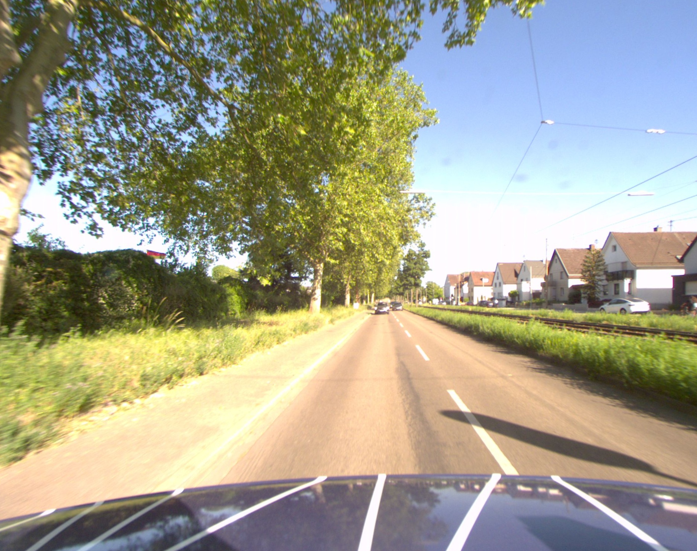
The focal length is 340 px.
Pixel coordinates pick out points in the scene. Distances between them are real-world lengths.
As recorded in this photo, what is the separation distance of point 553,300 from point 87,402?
2436 inches

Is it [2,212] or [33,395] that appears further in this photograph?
[2,212]

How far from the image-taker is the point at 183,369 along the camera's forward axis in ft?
18.9

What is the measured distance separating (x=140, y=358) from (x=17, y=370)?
198 centimetres

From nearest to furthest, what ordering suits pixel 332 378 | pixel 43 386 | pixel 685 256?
pixel 43 386 → pixel 332 378 → pixel 685 256

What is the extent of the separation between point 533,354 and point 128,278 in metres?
14.9

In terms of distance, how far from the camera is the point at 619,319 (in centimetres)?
1744

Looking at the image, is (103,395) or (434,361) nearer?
(103,395)

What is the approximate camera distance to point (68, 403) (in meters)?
3.76

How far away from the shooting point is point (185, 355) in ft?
22.9

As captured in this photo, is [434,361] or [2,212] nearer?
[2,212]

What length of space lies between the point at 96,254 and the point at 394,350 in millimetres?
13531

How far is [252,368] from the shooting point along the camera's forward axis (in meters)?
8.17

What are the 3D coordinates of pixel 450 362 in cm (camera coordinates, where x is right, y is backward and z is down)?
(275, -859, 232)

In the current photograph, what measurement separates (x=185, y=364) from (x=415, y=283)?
5111 centimetres

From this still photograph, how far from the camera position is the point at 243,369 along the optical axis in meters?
8.02

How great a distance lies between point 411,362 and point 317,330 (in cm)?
862

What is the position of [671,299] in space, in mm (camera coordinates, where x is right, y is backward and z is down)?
(38794, -36496, 2811)

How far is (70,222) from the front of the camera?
1005 centimetres

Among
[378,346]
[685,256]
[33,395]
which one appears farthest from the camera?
[685,256]

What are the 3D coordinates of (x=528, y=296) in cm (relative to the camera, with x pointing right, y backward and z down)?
(3756, -6634, 434)

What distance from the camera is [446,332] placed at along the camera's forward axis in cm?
1619

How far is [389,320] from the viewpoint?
27.3m
